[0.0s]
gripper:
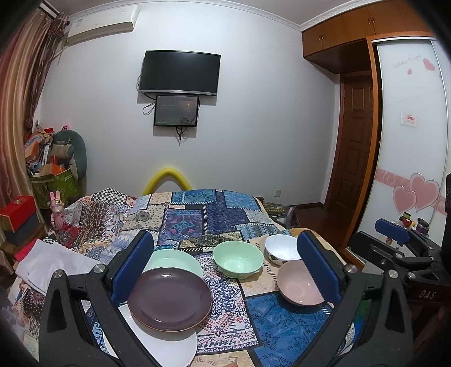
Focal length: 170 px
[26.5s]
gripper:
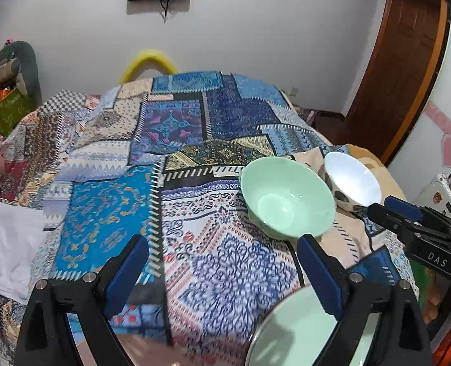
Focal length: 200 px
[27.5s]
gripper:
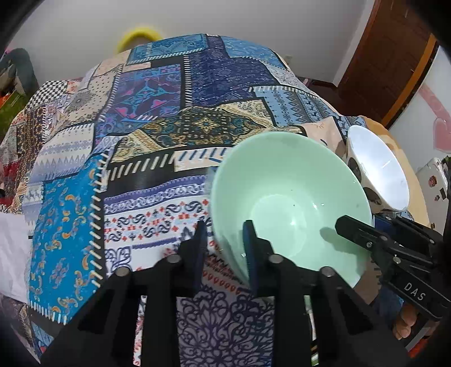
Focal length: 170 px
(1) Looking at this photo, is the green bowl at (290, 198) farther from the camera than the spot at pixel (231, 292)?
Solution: Yep.
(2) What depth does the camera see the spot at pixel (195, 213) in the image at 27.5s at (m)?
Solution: That's 0.141 m.
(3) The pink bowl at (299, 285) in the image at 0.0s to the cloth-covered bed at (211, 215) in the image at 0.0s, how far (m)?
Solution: Straight line: 0.553 m.
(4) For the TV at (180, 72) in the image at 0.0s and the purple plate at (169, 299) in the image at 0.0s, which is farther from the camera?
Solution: The more distant is the TV.
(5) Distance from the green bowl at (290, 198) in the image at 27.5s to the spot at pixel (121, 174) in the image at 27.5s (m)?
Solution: My estimate is 0.174 m.
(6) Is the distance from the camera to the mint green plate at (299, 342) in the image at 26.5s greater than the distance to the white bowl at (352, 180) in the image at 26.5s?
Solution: Nope.
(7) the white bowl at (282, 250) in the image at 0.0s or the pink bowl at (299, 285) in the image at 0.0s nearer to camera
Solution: The pink bowl is closer to the camera.
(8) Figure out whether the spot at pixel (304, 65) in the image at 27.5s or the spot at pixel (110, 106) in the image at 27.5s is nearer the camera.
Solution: Pretty sure it's the spot at pixel (110, 106) in the image at 27.5s.
